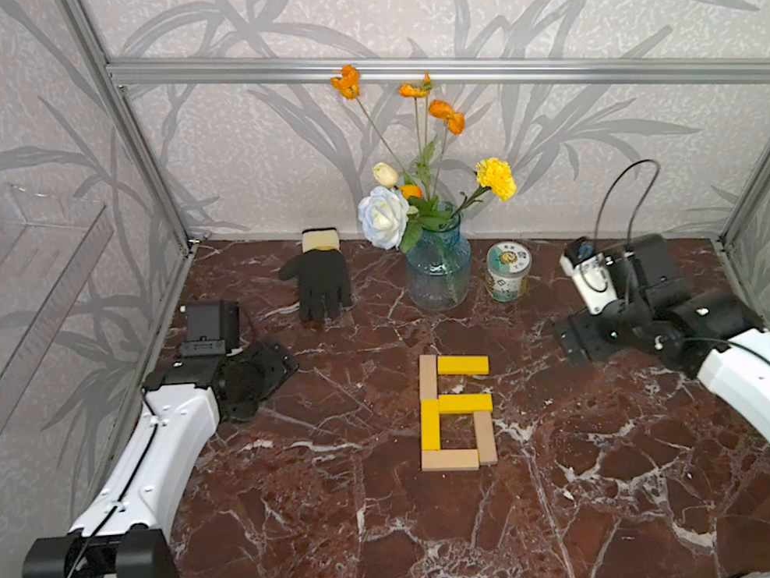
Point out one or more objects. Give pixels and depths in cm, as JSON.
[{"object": "yellow block", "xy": [431, 410], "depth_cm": 96.6}, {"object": "yellow block near vase", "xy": [445, 366], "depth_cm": 102.2}, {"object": "short natural wooden block", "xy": [427, 363], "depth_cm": 102.0}, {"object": "natural wooden block", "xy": [465, 460], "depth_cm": 91.2}, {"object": "natural wooden block", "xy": [485, 444], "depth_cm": 92.5}, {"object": "yellow block", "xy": [450, 402], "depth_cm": 98.0}]
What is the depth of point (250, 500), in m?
0.881
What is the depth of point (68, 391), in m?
0.905
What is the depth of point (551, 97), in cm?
103.1
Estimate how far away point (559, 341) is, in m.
0.725
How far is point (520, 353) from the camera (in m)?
1.052
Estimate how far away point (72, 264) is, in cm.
70.6
